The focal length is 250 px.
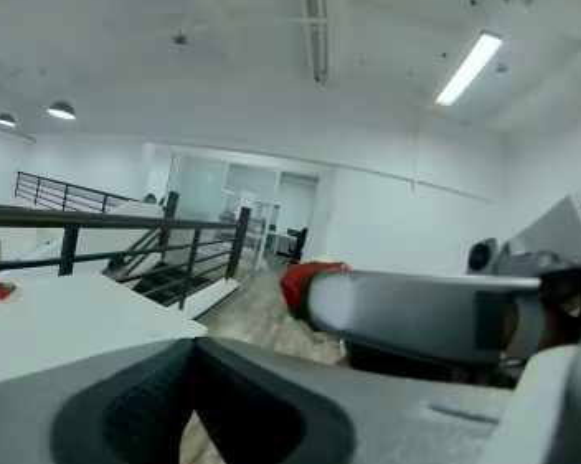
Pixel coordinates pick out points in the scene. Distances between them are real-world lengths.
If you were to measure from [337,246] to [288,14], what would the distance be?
10.104 feet

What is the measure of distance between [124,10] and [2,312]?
12.820 ft

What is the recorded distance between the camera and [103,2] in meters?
1.832

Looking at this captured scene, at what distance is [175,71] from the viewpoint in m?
3.657

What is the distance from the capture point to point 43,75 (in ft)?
9.296

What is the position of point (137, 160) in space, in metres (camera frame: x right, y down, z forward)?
(-3.053, -1.498, 4.307)

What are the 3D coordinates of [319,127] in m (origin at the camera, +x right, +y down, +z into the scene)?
(0.484, -1.518, 3.673)

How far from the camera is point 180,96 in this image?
3.717 meters

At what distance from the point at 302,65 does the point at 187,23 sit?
1806mm

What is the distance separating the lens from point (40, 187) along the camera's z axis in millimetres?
4217

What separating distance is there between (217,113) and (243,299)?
9.838 ft

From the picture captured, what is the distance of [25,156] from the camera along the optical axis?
13.494 feet

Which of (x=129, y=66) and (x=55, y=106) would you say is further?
(x=129, y=66)

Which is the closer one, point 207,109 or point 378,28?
point 378,28

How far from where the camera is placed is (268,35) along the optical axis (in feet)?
9.446

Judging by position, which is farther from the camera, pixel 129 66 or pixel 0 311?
pixel 129 66

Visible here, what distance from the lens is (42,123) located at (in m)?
3.895
